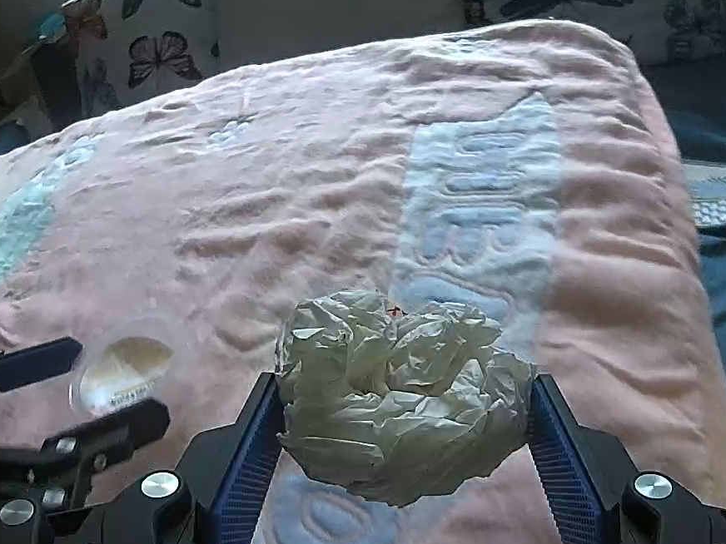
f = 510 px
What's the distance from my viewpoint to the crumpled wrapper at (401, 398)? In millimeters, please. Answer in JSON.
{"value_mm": 106}
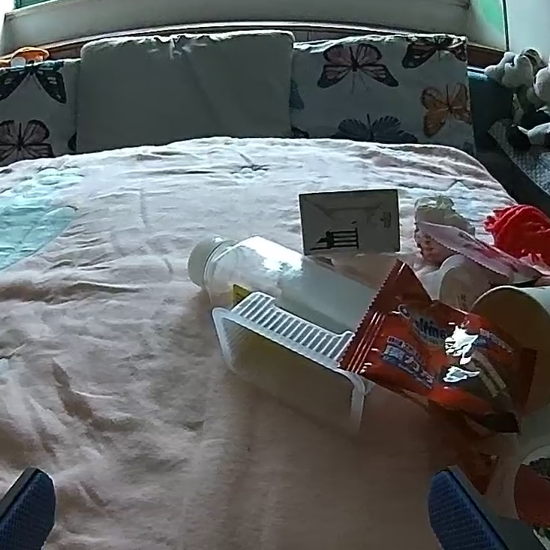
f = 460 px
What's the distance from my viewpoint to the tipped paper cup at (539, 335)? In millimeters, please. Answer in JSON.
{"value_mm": 215}
